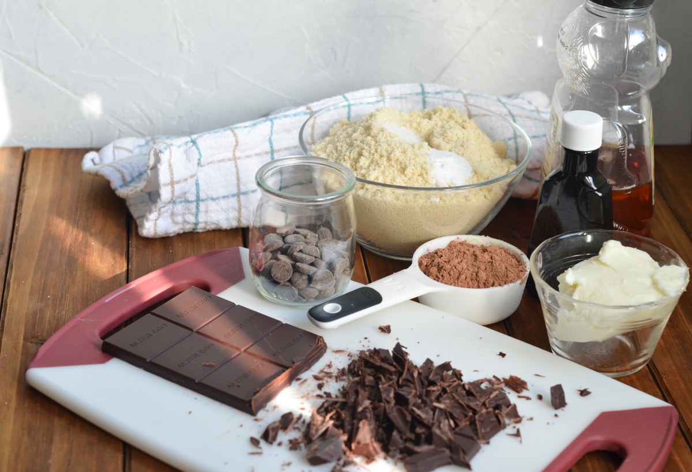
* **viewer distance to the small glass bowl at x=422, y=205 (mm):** 900
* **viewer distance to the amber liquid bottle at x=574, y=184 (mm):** 850
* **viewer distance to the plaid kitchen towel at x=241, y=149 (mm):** 1000
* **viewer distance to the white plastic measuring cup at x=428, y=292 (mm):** 859
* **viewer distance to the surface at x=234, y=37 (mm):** 1072
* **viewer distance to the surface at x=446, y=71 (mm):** 1125
